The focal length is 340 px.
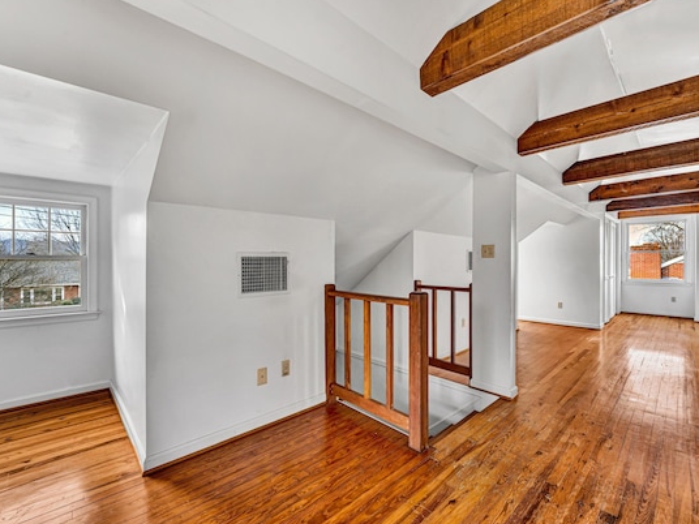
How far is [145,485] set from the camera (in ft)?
6.17

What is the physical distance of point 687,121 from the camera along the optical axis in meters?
3.18

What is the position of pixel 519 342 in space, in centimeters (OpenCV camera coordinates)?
(249, 117, 496)

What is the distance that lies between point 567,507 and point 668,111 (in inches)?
99.9

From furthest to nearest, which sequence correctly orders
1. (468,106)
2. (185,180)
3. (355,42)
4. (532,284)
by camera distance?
1. (532,284)
2. (468,106)
3. (185,180)
4. (355,42)

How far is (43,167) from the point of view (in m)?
2.68

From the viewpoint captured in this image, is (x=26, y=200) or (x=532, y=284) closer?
(x=26, y=200)

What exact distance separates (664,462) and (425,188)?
2438mm

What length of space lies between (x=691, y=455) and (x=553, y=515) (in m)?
1.19

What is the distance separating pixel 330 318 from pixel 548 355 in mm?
3066

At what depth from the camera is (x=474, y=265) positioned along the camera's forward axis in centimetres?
313

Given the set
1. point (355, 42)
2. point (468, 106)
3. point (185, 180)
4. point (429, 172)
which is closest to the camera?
point (355, 42)

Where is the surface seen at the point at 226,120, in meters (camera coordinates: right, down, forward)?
(-0.62, -0.71, 1.74)

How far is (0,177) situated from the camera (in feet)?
9.34

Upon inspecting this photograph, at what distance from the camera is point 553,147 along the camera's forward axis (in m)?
2.84

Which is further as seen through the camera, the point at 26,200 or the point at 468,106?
the point at 26,200

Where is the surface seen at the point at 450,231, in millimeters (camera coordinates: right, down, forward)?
(1263, -384, 4245)

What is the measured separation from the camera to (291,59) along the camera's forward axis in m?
1.33

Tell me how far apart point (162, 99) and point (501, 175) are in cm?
256

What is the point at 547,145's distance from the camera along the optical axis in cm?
281

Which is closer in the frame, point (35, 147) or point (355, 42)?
point (355, 42)

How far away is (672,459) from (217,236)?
3065 mm

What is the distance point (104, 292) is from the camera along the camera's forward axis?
332cm
